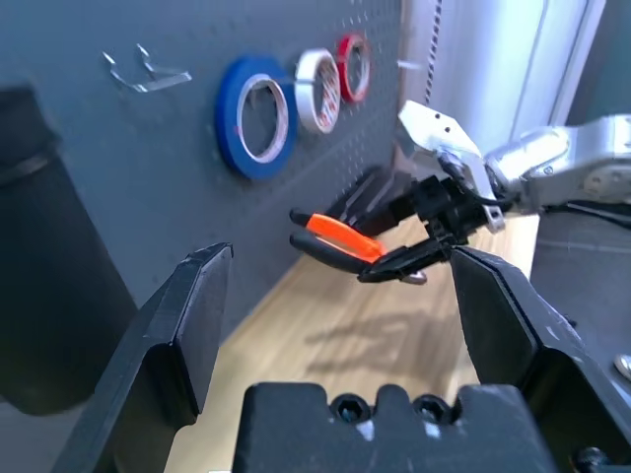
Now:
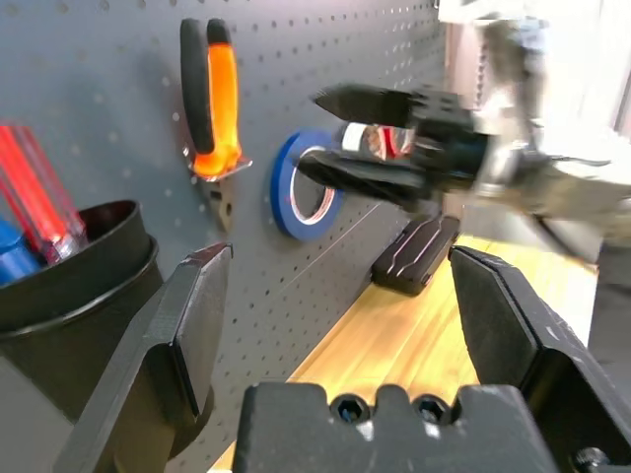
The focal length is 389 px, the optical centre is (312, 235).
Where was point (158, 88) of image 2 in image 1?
out of view
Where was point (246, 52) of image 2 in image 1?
out of view
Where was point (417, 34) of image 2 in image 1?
out of view
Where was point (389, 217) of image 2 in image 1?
[343, 165]
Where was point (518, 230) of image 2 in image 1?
hidden
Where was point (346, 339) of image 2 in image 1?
[297, 288]
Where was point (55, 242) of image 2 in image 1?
out of view
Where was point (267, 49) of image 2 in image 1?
out of view
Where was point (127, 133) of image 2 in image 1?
[25, 18]
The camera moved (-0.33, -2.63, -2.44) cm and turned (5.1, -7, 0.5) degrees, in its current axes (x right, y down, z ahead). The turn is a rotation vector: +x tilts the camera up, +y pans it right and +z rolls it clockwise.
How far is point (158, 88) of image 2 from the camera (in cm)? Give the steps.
Match in image 1: out of view, so can't triangulate
Depth by eye ≈ 26.5 cm
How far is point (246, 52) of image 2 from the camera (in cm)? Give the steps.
Match in image 1: out of view, so can't triangulate
Depth by eye ≈ 32.1 cm
